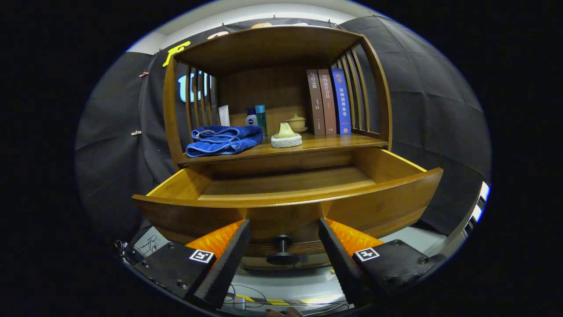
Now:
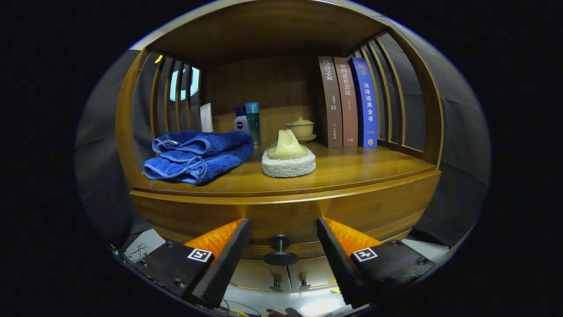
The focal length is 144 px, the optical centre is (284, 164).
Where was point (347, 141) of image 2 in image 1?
[328, 130]
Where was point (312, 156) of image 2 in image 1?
[299, 136]
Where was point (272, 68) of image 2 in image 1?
[273, 76]
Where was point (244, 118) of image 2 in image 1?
[254, 116]
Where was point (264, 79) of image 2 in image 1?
[267, 86]
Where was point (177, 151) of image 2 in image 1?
[215, 137]
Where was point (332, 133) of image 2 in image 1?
[317, 125]
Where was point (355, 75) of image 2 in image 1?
[333, 82]
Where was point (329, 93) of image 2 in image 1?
[314, 97]
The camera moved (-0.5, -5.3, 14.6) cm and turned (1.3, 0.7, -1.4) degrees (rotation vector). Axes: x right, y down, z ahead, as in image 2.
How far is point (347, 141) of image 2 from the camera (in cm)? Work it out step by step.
Match in image 1: (328, 130)
Lens distortion: too large to triangulate
Estimated depth ≈ 31.2 cm
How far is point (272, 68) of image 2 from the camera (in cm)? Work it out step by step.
Match in image 1: (273, 76)
Lens distortion: too large to triangulate
Estimated depth ≈ 38.5 cm
